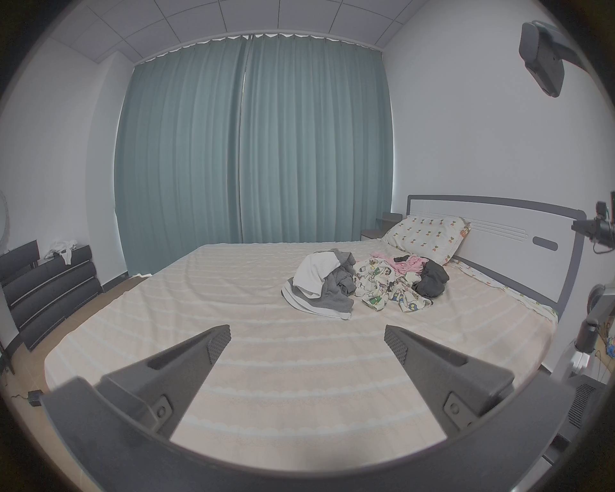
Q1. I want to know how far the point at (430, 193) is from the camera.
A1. Depth: 47.0 in.

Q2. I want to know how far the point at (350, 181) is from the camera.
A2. Depth: 64.5 in.

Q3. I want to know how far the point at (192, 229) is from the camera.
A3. Depth: 60.1 in.

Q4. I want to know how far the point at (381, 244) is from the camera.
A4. Depth: 52.3 in.

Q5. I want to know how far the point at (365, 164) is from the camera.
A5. Depth: 65.9 in.

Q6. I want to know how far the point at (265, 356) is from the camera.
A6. Depth: 13.5 in.

